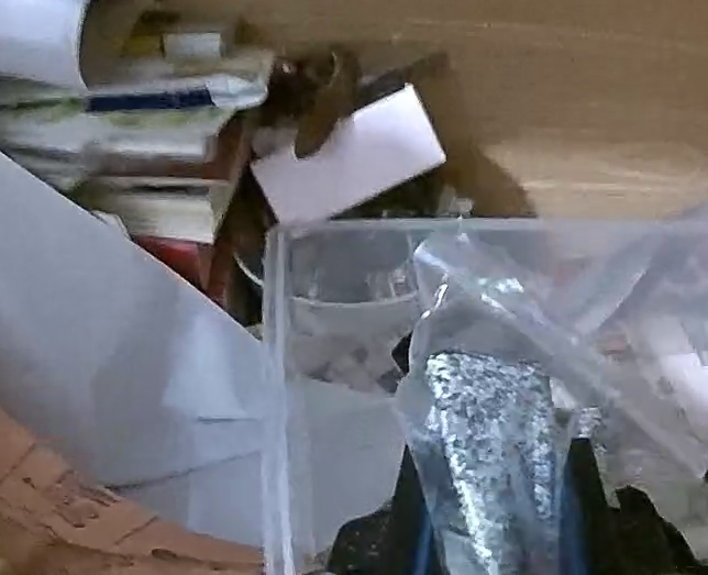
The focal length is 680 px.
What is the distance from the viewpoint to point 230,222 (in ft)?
0.87

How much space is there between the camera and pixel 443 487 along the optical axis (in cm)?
10.3

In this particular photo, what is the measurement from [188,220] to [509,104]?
0.18 m

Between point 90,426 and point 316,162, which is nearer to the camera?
point 90,426

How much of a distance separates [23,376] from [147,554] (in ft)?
0.23

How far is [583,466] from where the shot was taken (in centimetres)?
10.0

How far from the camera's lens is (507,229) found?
0.760ft

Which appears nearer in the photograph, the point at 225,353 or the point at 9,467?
the point at 9,467

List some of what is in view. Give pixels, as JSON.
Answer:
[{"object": "clear plastic bin", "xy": [327, 284]}]

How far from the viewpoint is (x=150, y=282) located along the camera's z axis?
0.23 m

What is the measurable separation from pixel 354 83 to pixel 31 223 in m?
0.14

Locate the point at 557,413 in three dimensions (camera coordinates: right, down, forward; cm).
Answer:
(3.7, 2.3, 11.8)

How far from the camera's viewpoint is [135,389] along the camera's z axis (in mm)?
227

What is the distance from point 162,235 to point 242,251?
0.04 m

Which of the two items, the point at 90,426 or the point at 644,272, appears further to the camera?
the point at 644,272

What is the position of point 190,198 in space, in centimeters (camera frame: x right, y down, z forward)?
(-5.9, -3.1, 23.5)

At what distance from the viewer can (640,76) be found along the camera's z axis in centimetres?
31.6

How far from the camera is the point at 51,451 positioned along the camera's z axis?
0.17 meters
